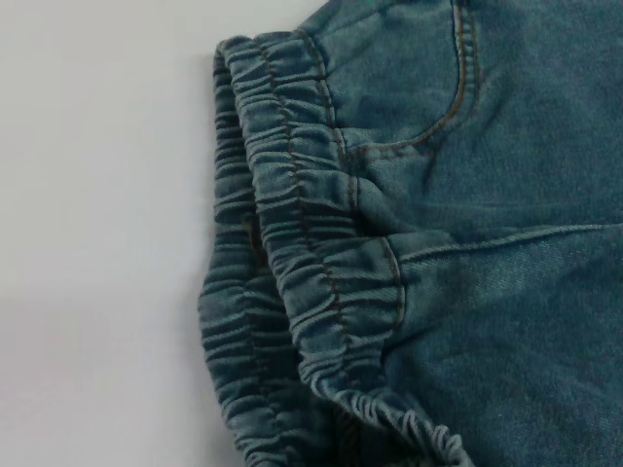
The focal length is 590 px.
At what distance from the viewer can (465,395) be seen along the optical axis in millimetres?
222

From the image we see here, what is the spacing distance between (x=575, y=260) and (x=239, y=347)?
0.140 meters

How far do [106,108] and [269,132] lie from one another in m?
0.080

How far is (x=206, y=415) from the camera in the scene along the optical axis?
224 millimetres

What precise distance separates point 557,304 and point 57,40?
10.01 inches

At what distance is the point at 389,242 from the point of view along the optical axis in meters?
0.232

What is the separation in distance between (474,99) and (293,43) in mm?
90

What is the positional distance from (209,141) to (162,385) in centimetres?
10.9

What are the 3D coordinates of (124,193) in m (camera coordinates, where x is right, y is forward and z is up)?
(-0.078, 0.256, 0.018)

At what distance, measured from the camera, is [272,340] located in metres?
0.225

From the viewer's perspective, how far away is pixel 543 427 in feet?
0.720

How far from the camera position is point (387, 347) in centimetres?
22.5

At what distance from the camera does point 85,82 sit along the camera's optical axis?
277 millimetres

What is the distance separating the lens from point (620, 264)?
0.247 m

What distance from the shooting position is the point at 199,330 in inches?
9.27

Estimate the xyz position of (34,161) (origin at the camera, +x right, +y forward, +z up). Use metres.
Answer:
(-0.118, 0.260, 0.032)

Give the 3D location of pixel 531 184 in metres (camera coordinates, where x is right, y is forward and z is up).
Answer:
(0.101, 0.265, 0.023)

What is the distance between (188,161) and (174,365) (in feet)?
0.295
